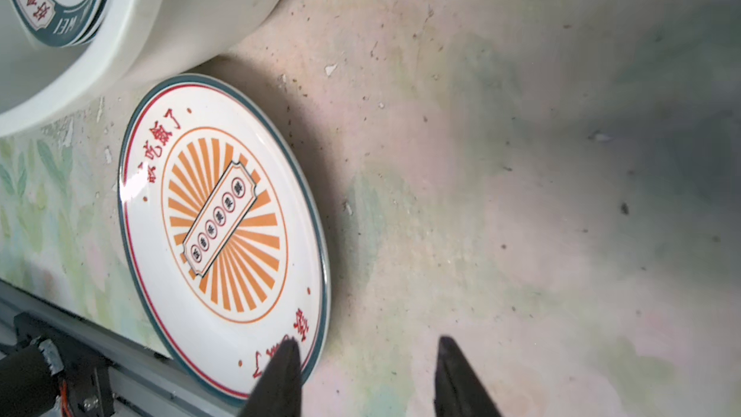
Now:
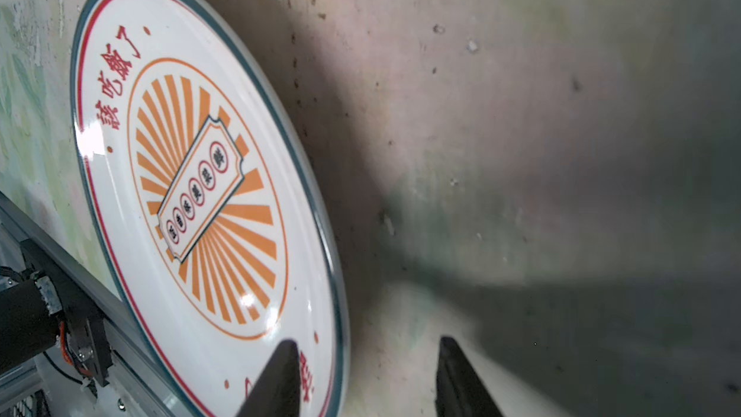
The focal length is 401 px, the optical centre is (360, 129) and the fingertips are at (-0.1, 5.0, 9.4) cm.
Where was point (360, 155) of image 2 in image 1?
[329, 171]
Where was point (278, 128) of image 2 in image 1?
[285, 157]
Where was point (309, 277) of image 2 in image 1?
[304, 251]
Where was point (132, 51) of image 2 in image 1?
[174, 125]
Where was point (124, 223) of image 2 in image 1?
[153, 256]
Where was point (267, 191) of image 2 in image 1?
[273, 203]
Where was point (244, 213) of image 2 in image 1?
[256, 222]
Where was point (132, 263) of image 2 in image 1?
[159, 289]
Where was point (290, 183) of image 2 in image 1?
[294, 191]
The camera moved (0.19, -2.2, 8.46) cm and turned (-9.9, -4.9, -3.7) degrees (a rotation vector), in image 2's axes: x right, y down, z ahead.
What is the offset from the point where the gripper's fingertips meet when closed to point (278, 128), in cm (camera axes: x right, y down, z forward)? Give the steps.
Match in image 1: (285, 157)
Lens distortion: small, but non-square pixels can throw off triangulation
Depth by eye ≈ 9.6 cm
Right of the camera = (x - centre x) · depth / focal length = (278 - 360) · 9.6 / 401 = -2.0 cm
Down from the camera = (y - centre y) · depth / focal length = (128 - 129) · 9.6 / 401 = 0.0 cm
Offset = (right, down, depth) - fingertips = (-2.0, 0.0, 9.6) - (-0.1, 5.0, 9.4) = (-1.9, -5.0, 0.2) cm
Would the fingertips close on that exact spot? no
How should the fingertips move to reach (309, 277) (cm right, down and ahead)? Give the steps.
Match in image 1: (304, 251)
Lens distortion: small
Corrected for the turn = (304, 251) rotated by (9.9, 4.9, 3.7) degrees = (335, 175)
Shift in y = 175 - 277 = -102 px
Pixels from centre = 175 - 129 = 46 px
Depth = (focal length · move down - pixels from centre · move ahead) / shift = (401 · (-2.2) - 46 · 8.46) / (-102) = (-882.2 - 389.16) / (-102) = -1271.36 / (-102) = 12.5 cm
Right of the camera ≈ -1.6 cm
Down from the camera ≈ 4.3 cm
Offset = (right, down, depth) - fingertips = (-1.6, 4.3, 12.5) - (-0.1, 5.0, 9.4) = (-1.5, -0.7, 3.1) cm
Would the fingertips close on that exact spot? no
